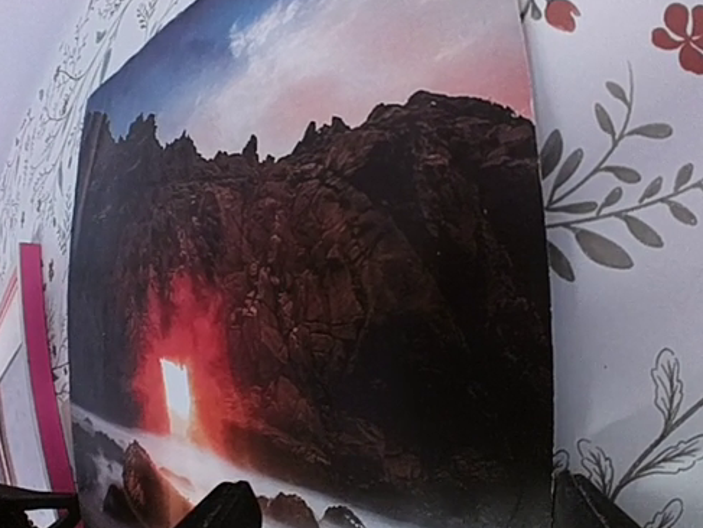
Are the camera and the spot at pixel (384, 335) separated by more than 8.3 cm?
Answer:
Yes
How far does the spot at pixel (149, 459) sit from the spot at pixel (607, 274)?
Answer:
Around 20.5 cm
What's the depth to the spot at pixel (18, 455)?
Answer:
Around 44.9 cm
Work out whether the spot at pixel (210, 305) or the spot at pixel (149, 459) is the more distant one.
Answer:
The spot at pixel (149, 459)
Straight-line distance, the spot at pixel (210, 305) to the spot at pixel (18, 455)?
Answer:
Around 47.9 cm
